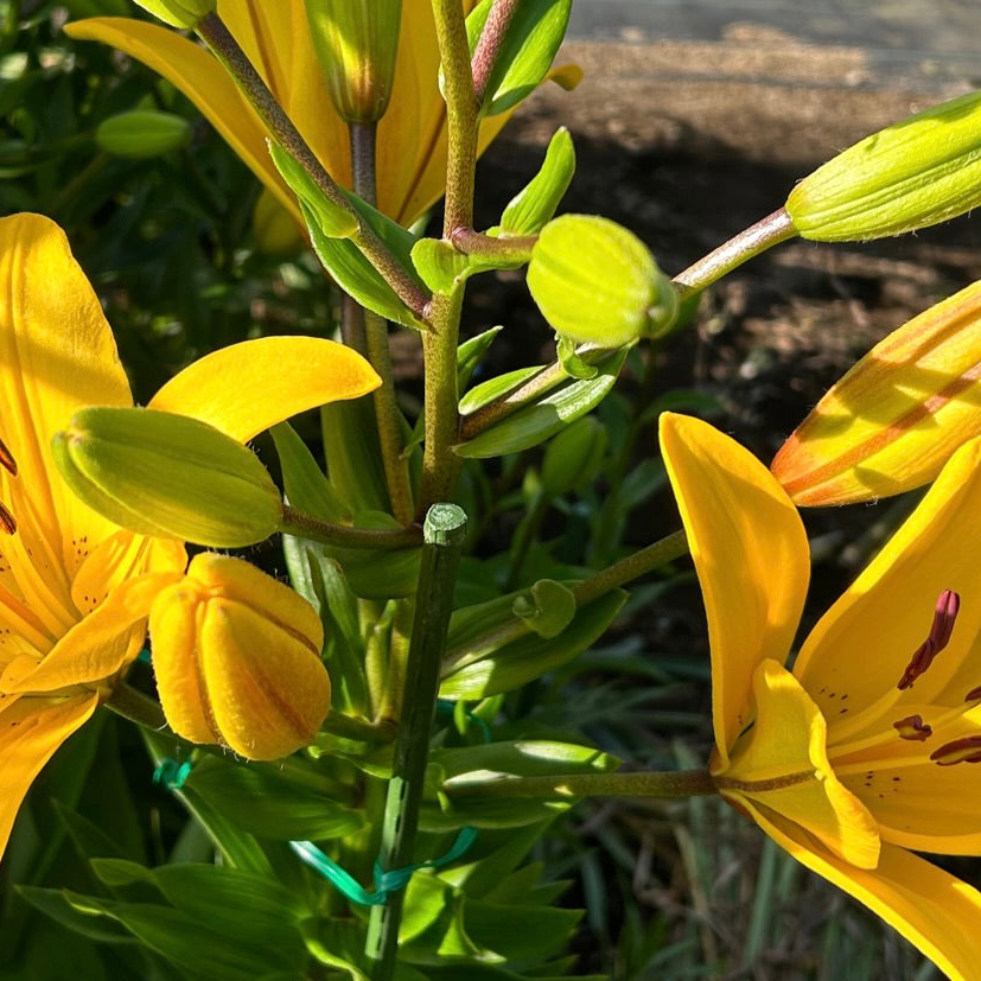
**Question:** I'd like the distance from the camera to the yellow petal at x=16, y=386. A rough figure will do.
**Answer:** 452 millimeters.

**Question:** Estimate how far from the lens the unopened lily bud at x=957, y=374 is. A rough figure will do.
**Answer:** 389 millimeters.

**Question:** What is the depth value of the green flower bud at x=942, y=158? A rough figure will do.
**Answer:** 365 millimeters.

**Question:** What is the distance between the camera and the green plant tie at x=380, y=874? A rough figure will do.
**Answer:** 466 millimeters.

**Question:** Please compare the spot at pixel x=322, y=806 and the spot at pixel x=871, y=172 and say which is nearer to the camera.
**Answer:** The spot at pixel x=871, y=172.

